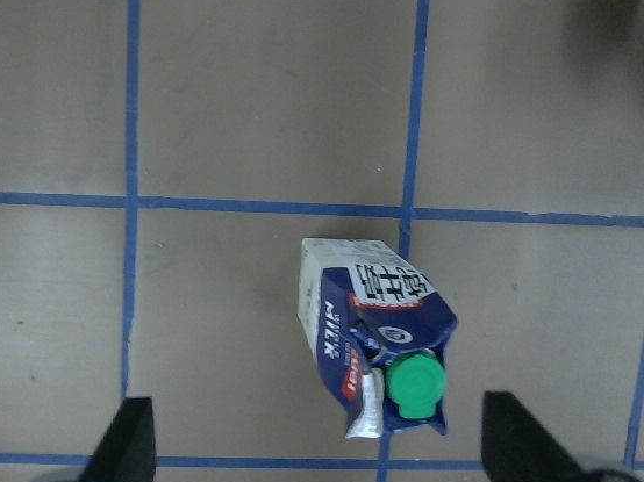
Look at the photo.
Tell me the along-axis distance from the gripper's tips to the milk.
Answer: 124 millimetres
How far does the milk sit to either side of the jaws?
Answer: right by 39 millimetres
